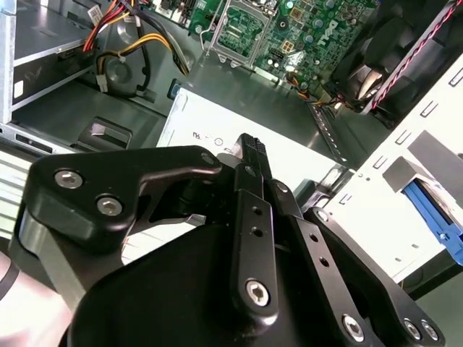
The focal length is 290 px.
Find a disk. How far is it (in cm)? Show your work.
Position in the image: (434, 214)
Edges: (430, 229), (447, 215)
Size in pixels = sqrt((447 - 430)^2 + (229 - 215)^2) = 22 px
Physical size: about 2.3 cm
Depth = focal length * physical size / size in pixels = 290 * 2.3 / 22 = 30.3 cm
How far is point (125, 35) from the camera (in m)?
0.314
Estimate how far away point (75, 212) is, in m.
0.065
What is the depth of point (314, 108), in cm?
32.0
